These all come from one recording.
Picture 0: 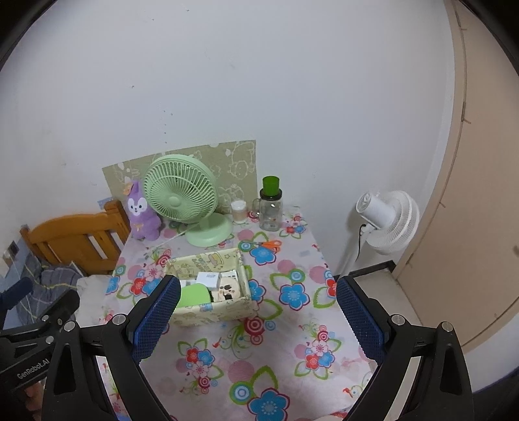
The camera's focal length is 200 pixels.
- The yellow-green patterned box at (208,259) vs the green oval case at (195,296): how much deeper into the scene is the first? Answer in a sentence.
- It's 7.1cm deeper.
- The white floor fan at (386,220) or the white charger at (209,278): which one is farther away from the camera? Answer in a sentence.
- The white floor fan is farther.
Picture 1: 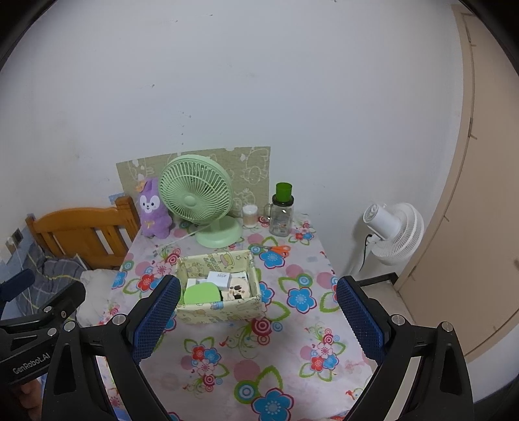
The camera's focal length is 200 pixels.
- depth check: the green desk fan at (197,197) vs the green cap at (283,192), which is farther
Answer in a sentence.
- My answer is the green cap.
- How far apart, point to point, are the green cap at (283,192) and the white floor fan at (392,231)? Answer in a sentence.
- They're about 50.1cm apart.
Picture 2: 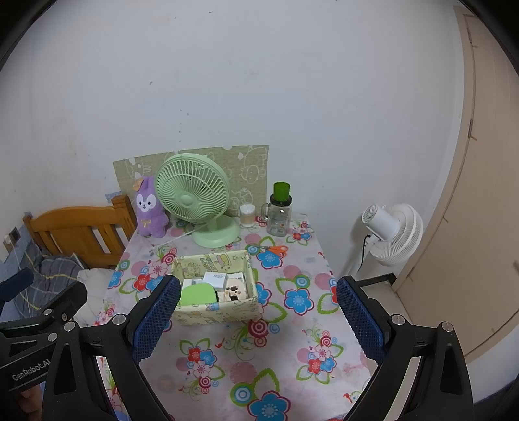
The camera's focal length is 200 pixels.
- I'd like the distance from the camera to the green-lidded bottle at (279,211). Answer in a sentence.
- The green-lidded bottle at (279,211) sits about 63.6cm away.
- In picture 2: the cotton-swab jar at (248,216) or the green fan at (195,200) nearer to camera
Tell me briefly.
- Looks like the green fan.
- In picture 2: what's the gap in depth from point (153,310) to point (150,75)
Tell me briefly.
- About 35.9cm further away.
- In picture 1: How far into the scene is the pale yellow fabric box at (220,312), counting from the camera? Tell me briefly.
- 40.2cm, roughly.
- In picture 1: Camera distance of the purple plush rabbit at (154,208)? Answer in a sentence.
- The depth is 64.2cm.
